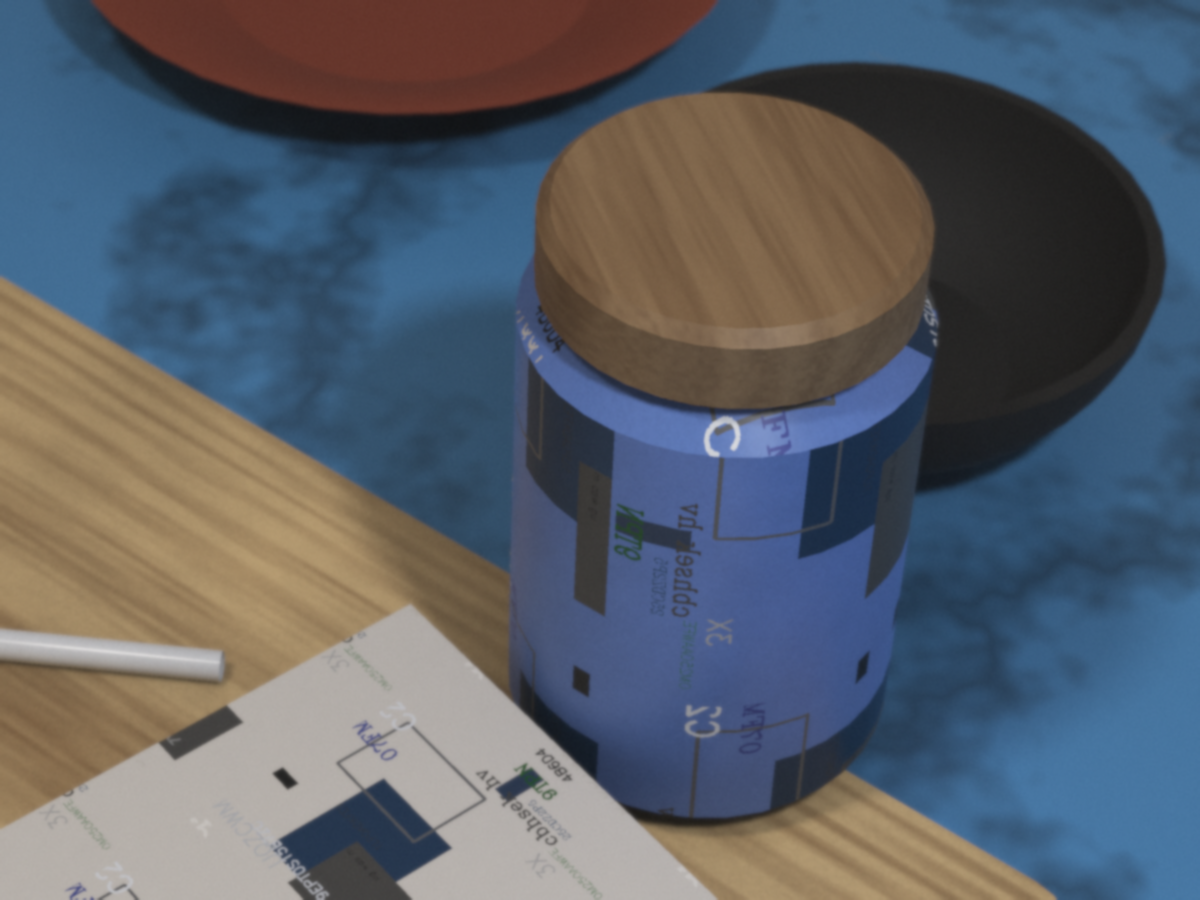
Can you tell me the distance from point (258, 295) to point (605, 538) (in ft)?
0.500

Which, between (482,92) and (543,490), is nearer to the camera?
(543,490)

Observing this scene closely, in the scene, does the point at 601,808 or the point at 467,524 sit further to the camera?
the point at 467,524

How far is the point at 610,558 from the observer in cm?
45.2

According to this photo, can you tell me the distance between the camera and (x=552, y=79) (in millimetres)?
605

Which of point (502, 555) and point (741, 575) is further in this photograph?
point (502, 555)

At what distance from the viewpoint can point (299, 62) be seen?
628 millimetres

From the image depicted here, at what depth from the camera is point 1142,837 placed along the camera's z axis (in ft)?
1.621

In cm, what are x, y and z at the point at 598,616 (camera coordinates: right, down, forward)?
(0.0, 2.5, 46.2)

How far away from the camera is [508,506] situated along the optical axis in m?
0.543

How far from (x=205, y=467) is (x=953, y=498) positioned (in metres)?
0.132

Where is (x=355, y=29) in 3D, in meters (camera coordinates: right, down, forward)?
(-0.050, -0.086, 0.637)

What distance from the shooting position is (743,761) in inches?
18.79

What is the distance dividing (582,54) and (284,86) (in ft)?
0.201

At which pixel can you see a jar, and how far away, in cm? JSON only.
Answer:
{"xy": [716, 448], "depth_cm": 43.2}

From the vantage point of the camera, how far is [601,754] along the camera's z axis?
18.98 inches

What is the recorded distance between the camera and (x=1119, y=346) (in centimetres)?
52.9

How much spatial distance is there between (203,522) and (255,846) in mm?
89
